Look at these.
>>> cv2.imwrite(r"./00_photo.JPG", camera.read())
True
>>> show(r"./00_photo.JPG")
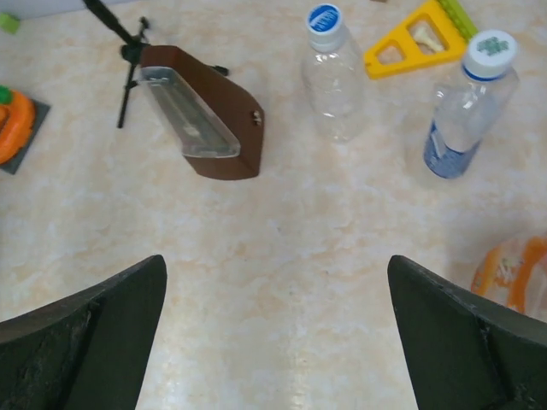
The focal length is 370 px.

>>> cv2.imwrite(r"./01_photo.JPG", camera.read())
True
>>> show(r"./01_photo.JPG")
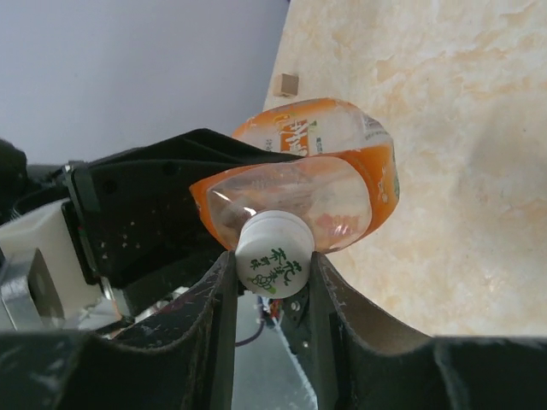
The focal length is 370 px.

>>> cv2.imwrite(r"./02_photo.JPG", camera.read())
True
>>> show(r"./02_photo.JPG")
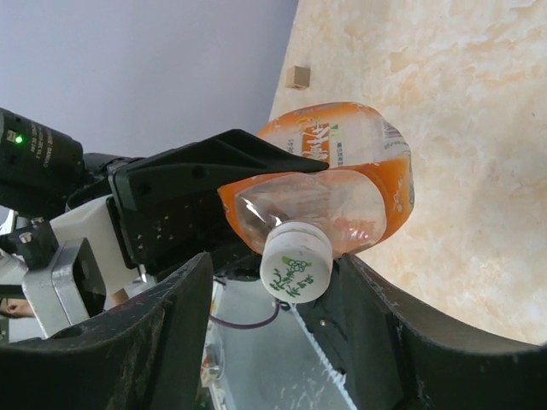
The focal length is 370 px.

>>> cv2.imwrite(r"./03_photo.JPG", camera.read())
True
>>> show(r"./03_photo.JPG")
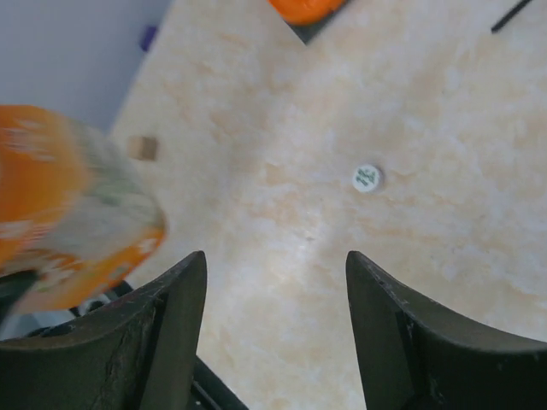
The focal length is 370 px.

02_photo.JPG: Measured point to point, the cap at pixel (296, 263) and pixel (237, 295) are 29.0 inches apart.
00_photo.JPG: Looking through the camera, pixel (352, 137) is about 19.0 inches away.
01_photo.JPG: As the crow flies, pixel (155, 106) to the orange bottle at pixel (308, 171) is 24.2 inches.
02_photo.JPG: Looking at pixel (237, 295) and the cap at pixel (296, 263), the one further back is pixel (237, 295).
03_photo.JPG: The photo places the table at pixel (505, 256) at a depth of 12.3 inches.
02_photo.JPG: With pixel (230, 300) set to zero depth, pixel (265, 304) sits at -6.7 inches.
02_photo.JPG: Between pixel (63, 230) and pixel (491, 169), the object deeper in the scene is pixel (491, 169).
